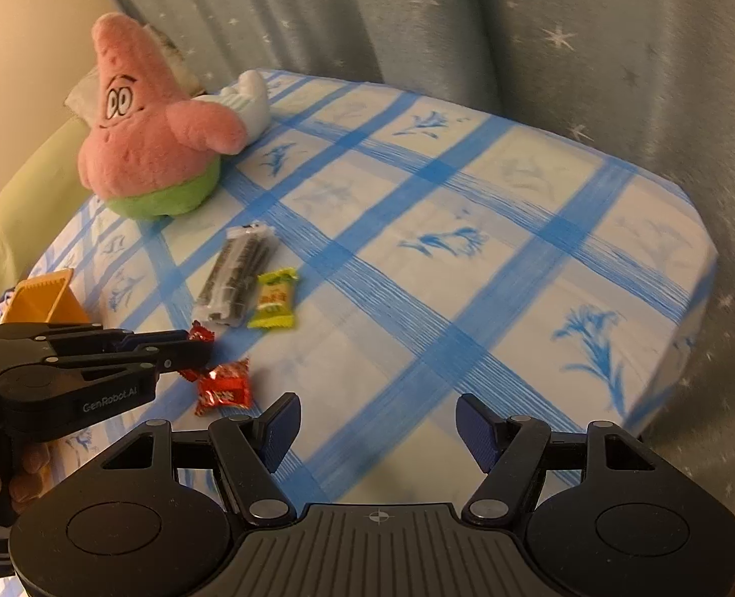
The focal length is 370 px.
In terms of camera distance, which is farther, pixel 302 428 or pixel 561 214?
pixel 561 214

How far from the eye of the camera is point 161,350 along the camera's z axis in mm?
194

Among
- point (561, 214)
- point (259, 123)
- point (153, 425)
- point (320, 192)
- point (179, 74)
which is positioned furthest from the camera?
point (179, 74)

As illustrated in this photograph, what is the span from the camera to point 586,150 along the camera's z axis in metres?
0.256

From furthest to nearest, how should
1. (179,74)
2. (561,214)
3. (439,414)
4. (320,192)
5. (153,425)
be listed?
1. (179,74)
2. (320,192)
3. (561,214)
4. (439,414)
5. (153,425)

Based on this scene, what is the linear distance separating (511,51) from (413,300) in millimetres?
314

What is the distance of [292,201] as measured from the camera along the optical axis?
322 mm

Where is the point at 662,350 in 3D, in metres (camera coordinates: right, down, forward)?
(0.159, 0.027, 0.155)

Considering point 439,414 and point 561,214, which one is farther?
point 561,214

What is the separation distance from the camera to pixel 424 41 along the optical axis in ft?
0.980

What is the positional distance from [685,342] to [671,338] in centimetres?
9.7

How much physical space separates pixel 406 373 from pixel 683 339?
218 mm

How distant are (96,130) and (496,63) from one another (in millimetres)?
441

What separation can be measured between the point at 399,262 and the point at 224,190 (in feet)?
0.782

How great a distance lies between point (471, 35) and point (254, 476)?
1.277 feet

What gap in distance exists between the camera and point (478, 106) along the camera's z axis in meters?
0.347

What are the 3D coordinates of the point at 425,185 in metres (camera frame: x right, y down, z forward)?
(0.045, -0.089, 0.282)

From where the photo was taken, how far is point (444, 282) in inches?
8.85

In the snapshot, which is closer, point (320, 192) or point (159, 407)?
point (159, 407)

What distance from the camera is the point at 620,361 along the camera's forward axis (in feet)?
0.531

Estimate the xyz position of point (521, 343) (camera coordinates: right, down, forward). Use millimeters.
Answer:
(82, 24, 188)

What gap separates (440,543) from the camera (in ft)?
0.157

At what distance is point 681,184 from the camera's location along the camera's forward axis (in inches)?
8.86
